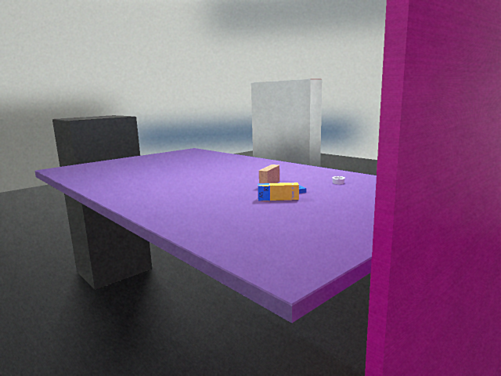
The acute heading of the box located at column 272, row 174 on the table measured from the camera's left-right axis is 64°.
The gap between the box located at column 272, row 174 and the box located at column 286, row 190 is 10.0 cm.
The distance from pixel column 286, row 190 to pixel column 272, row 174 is 16.1 cm.
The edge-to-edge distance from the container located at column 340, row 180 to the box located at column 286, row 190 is 18.9 cm.
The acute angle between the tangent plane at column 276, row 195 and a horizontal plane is 90°.
